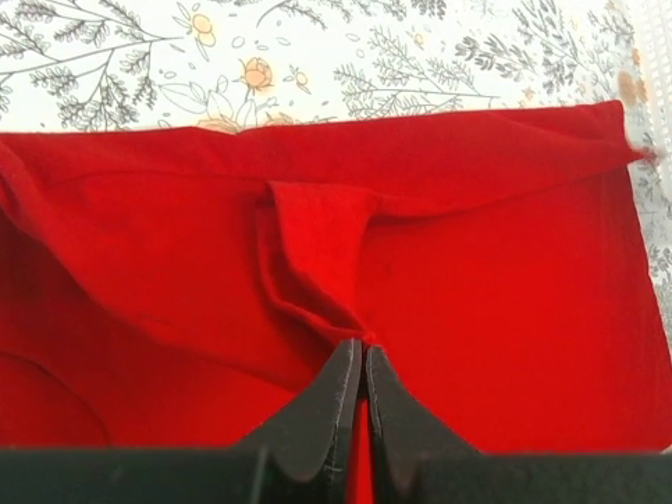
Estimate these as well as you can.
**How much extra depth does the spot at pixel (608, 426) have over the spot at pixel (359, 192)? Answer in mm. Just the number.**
147

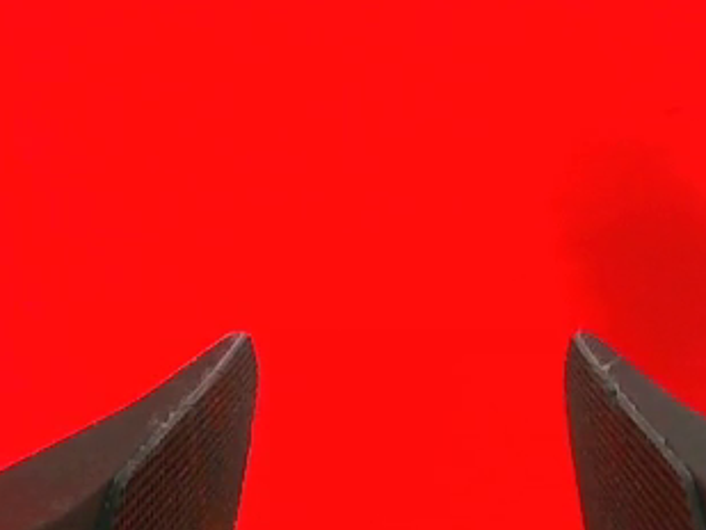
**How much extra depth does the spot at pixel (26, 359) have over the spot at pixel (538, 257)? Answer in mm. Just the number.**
46

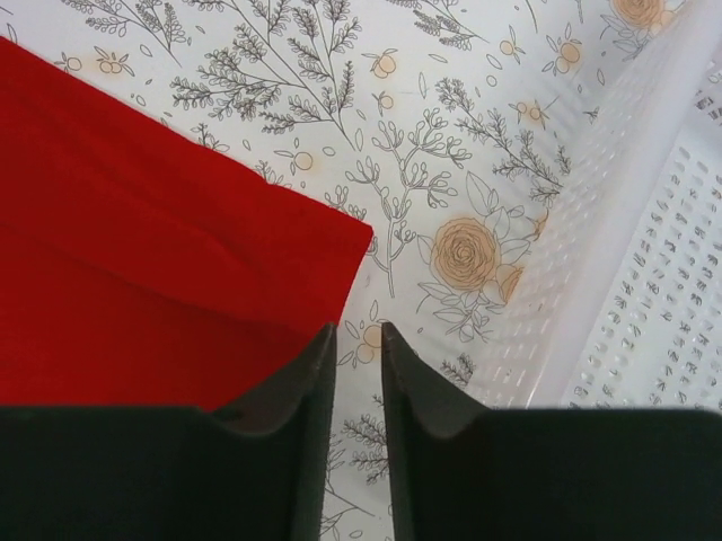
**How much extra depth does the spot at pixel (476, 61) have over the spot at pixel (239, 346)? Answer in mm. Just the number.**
38

